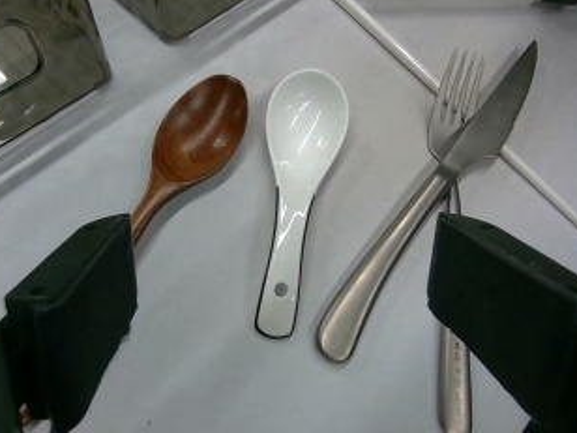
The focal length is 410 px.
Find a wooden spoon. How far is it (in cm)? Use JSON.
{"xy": [195, 139], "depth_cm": 20.2}
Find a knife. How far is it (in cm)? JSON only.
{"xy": [416, 216], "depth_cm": 20.2}
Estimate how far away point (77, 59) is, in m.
0.203
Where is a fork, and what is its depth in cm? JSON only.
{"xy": [452, 87], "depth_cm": 24.2}
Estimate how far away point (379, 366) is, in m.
0.175
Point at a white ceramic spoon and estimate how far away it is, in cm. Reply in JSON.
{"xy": [304, 132], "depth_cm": 20.9}
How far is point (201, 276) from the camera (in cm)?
18.8
